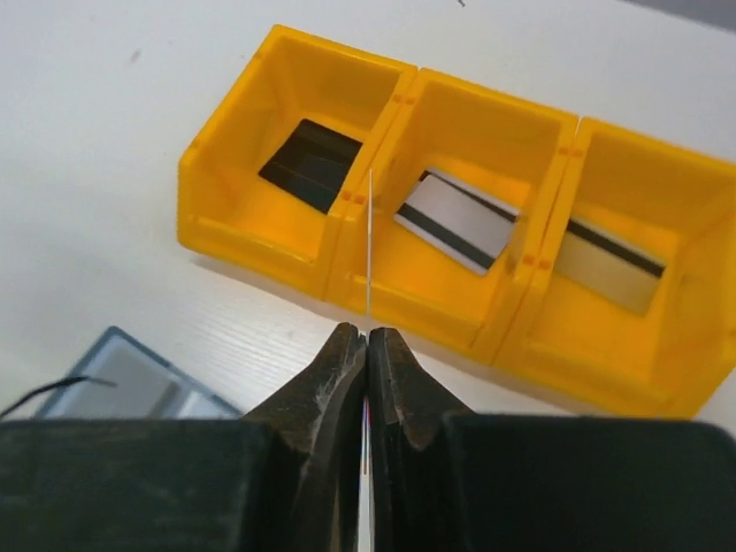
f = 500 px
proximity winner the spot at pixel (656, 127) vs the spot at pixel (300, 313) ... the spot at pixel (300, 313)
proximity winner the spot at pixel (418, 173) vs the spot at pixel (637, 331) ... the spot at pixel (637, 331)
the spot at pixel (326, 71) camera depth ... 15 inches
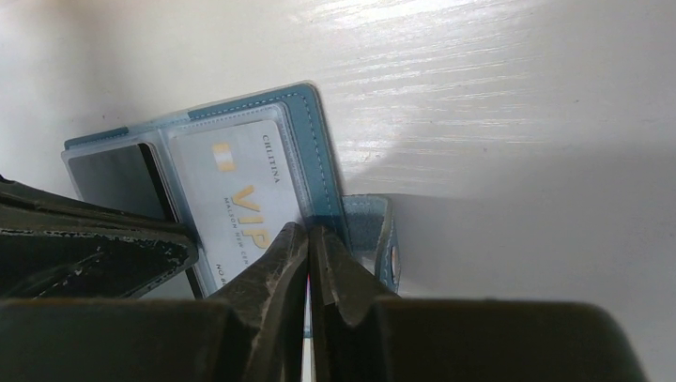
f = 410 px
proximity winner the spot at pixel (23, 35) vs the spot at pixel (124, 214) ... the spot at pixel (124, 214)
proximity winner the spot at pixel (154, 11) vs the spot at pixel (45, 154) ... the spot at pixel (154, 11)
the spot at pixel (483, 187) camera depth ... 5 inches
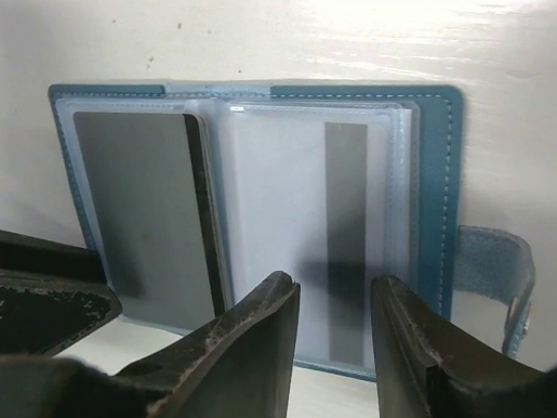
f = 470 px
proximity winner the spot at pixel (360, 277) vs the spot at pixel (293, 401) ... the spot at pixel (360, 277)
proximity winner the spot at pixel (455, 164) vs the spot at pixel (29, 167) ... the spot at pixel (455, 164)
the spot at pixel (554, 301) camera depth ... 5 inches
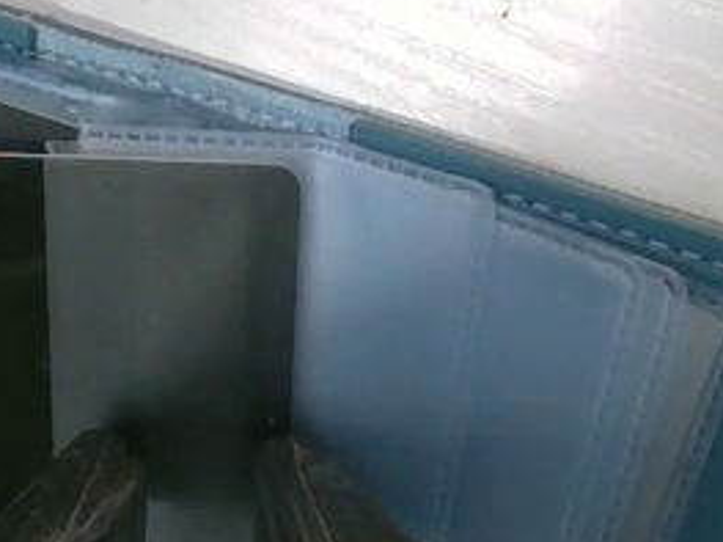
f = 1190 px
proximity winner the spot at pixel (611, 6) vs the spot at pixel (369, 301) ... the spot at pixel (611, 6)
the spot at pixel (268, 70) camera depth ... 5 inches
